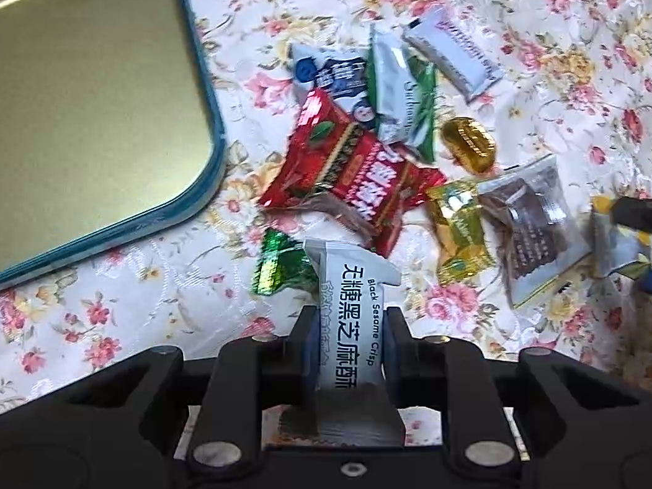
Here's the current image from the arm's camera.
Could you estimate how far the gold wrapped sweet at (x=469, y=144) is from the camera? About 25.2 cm.
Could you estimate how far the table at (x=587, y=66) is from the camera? About 30.2 cm.
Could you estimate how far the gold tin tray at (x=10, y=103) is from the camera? About 21.7 cm.
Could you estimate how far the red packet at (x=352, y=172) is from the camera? About 21.1 cm.
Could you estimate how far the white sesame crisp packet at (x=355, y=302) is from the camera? About 13.4 cm.
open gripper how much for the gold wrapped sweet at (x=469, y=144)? 2.4 cm or so.
